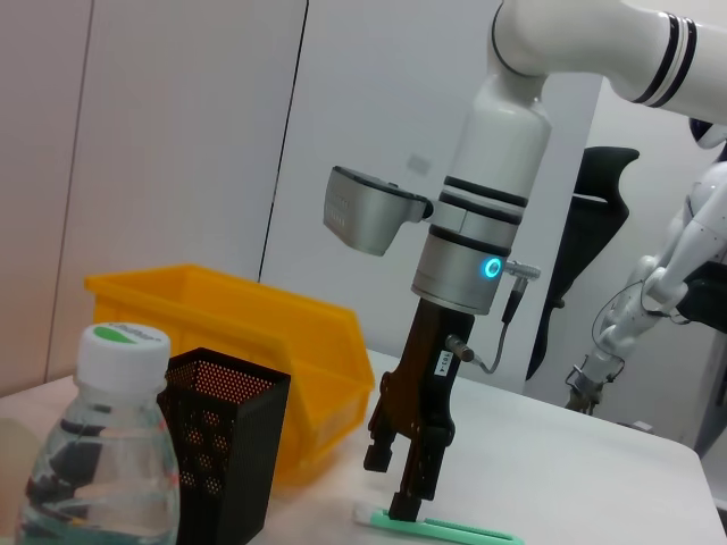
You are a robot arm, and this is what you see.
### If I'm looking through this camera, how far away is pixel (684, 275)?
Pixel (684, 275) sits about 1837 millimetres away.

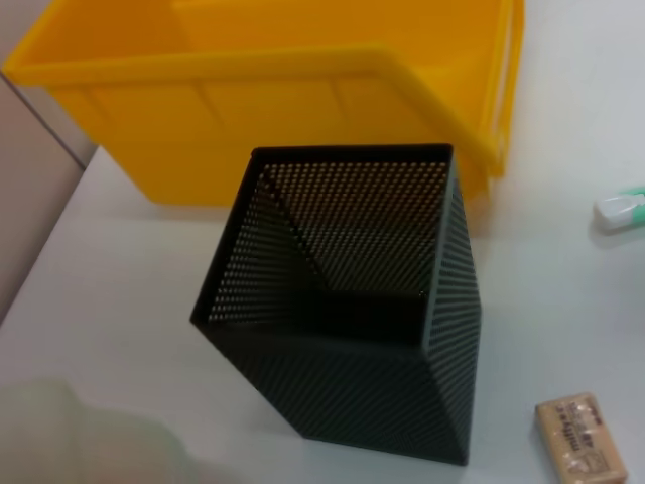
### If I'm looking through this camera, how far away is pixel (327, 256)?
Pixel (327, 256) sits about 266 millimetres away.

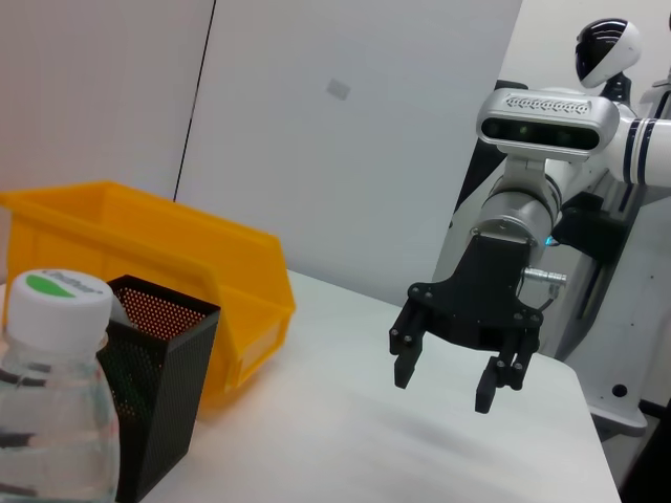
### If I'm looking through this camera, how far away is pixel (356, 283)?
Pixel (356, 283) sits about 931 millimetres away.

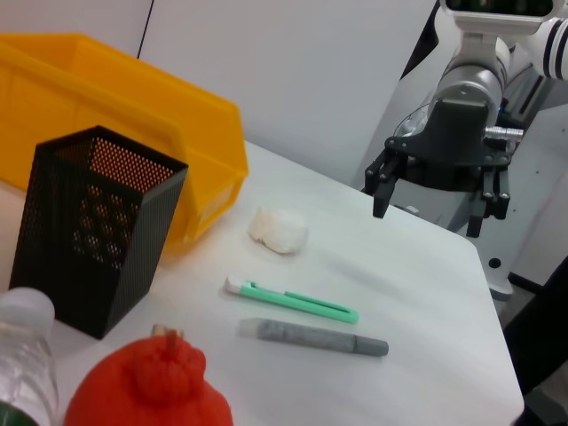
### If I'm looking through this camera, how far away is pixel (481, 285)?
Pixel (481, 285) sits about 682 millimetres away.

